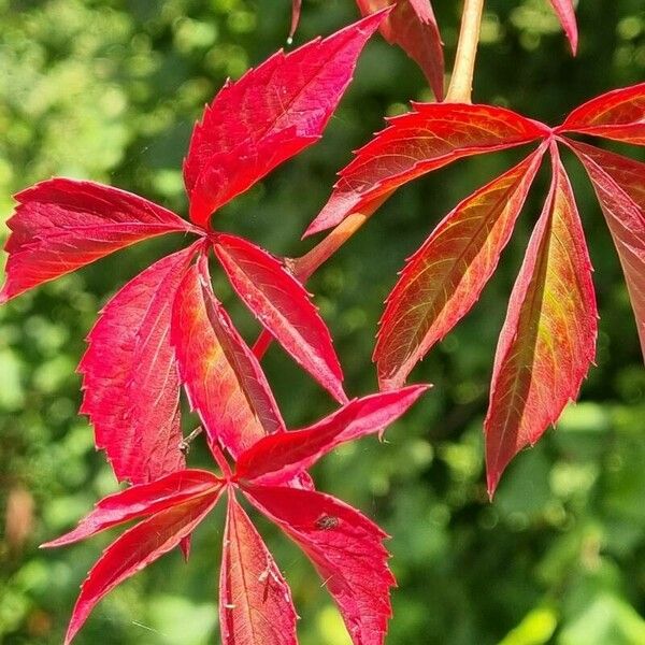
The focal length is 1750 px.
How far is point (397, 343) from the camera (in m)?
0.447
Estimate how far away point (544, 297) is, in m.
0.449
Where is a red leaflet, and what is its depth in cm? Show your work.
Position in the image: (542, 332)
Opposite edges: (490, 493), (555, 148)
Apparent span = sqrt((555 - 490)^2 + (493 - 148)^2) = 351 px
Actual span: about 9.0 cm
Depth = focal length * actual span / apparent span = 1750 * 9.0 / 351 = 44.9 cm
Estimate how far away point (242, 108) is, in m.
0.425
